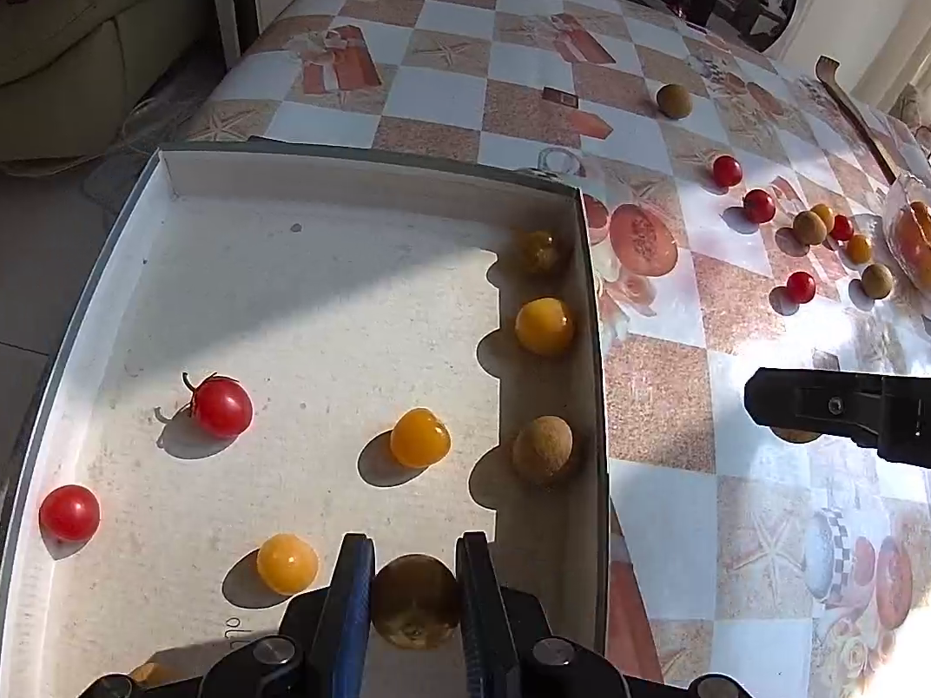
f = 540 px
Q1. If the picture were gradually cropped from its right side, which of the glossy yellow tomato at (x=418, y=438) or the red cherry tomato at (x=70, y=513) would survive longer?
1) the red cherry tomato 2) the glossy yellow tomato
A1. 1) the red cherry tomato

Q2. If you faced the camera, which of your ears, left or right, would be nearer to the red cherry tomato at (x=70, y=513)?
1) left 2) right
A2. 2) right

